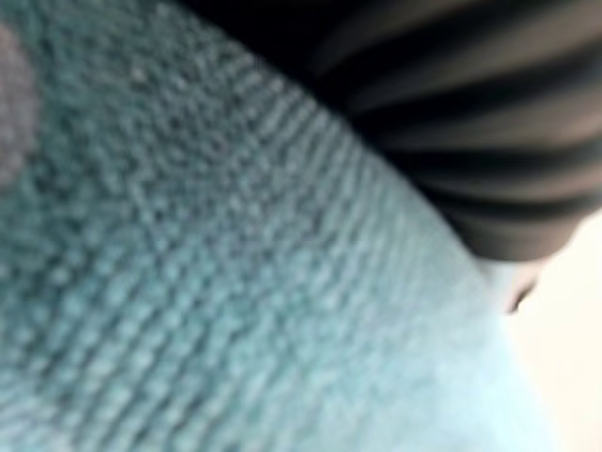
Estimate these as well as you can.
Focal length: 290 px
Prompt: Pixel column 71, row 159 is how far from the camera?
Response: Approx. 1.8 inches

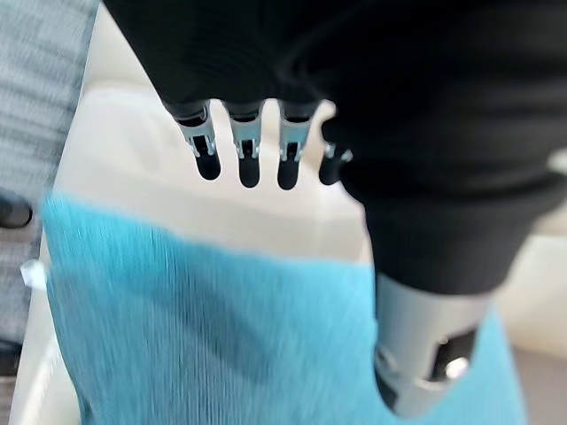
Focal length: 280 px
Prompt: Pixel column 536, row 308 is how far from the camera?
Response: Approx. 18.3 inches

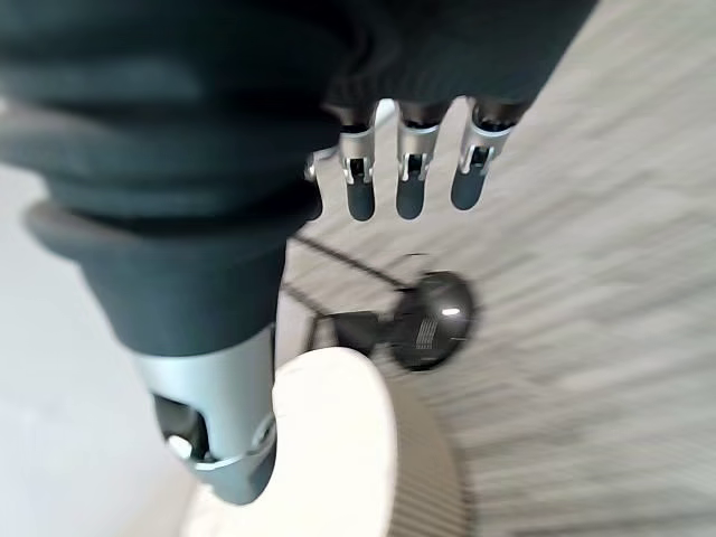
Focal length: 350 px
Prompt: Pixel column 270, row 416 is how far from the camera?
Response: Approx. 3.0 inches

